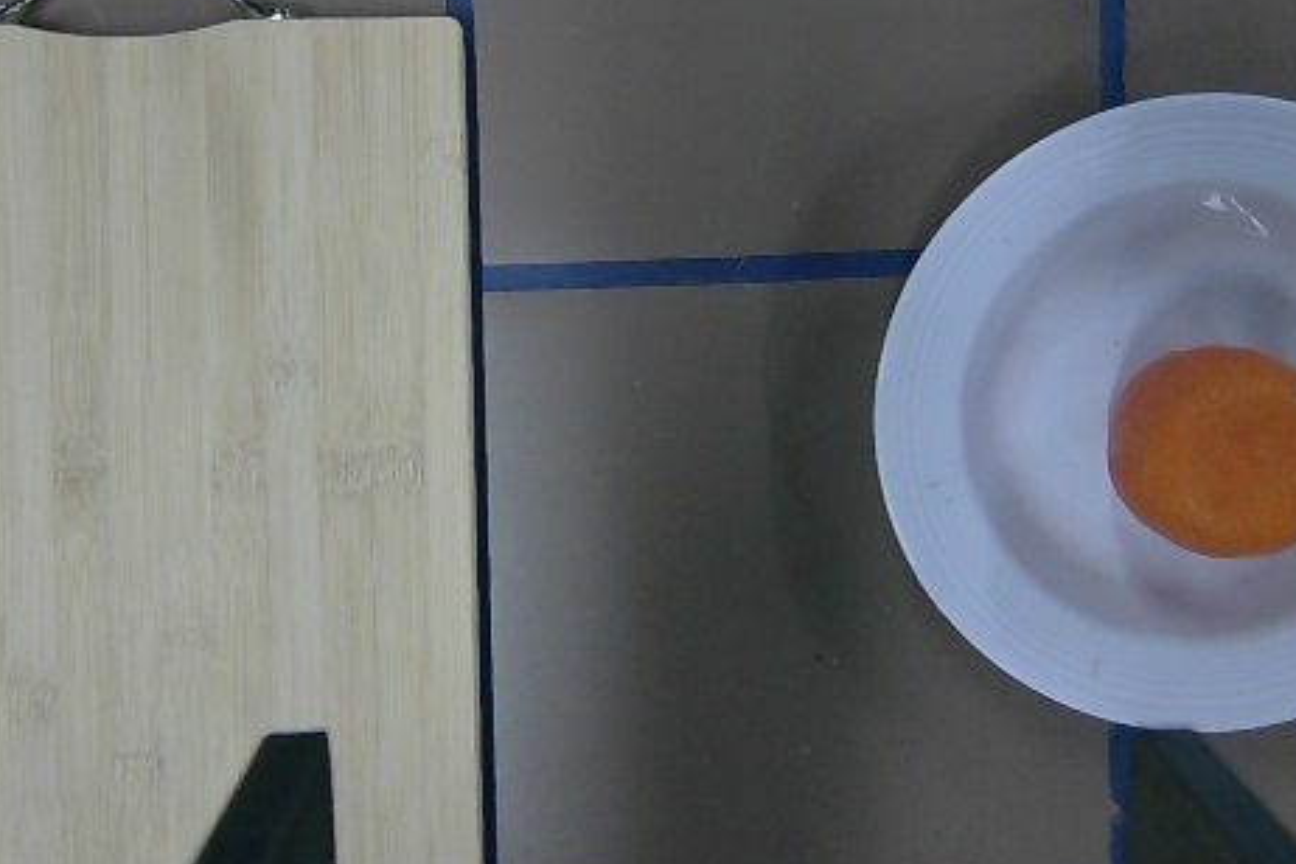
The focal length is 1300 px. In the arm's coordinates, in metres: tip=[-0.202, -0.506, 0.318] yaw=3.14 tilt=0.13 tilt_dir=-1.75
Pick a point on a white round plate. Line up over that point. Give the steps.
White round plate: pixel (1185, 220)
Where the gripper would land: (639, 461)
Error right in the picture ~ 0.198 m
Error up in the picture ~ 0.083 m
Picture right, in the arm's axes = (cos(yaw), sin(yaw)) = (cos(3.14), sin(3.14)) = (-1.000, 0.002)
Picture up, in the arm's axes = (-sin(yaw), cos(yaw)) = (-0.002, -1.000)
Move = error right * picture right + error up * picture up = 0.198 * (-1.000, 0.002) + 0.083 * (-0.002, -1.000) = (-0.198, -0.083) m
Target = tip + move = (-0.202, -0.506) + (-0.198, -0.083) = (-0.400, -0.589) m
Distance to move = sqrt((-0.198)**2 + (-0.083)**2) = 0.215 m
Already lined up (within 0.02 m)? 0.215 >= 0.02, so no
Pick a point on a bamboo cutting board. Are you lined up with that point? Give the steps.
Bamboo cutting board: pixel (138, 290)
Where the gripper would land: (639, 461)
Error right in the picture ~ -0.180 m
Error up in the picture ~ 0.068 m
Picture right, in the arm's axes = (cos(yaw), sin(yaw)) = (cos(3.14), sin(3.14)) = (-1.000, 0.002)
Picture up, in the arm's axes = (-sin(yaw), cos(yaw)) = (-0.002, -1.000)
Move = error right * picture right + error up * picture up = -0.180 * (-1.000, 0.002) + 0.068 * (-0.002, -1.000) = (0.180, -0.068) m
Target = tip + move = (-0.202, -0.506) + (0.180, -0.068) = (-0.022, -0.574) m
Distance to move = sqrt(0.180**2 + (-0.068)**2) = 0.192 m
Lined up (within 0.02 m)? 0.192 >= 0.02, so no
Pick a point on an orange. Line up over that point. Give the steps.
Orange: pixel (1230, 447)
Where the gripper would land: (639, 461)
Error right in the picture ~ 0.186 m
Error up in the picture ~ 0.007 m
Picture right, in the arm's axes = (cos(yaw), sin(yaw)) = (cos(3.14), sin(3.14)) = (-1.000, 0.002)
Picture up, in the arm's axes = (-sin(yaw), cos(yaw)) = (-0.002, -1.000)
Move = error right * picture right + error up * picture up = 0.186 * (-1.000, 0.002) + 0.007 * (-0.002, -1.000) = (-0.186, -0.007) m
Target = tip + move = (-0.202, -0.506) + (-0.186, -0.007) = (-0.388, -0.513) m
Distance to move = sqrt((-0.186)**2 + (-0.007)**2) = 0.186 m
Already lined up (within 0.02 m)? 0.186 >= 0.02, so no
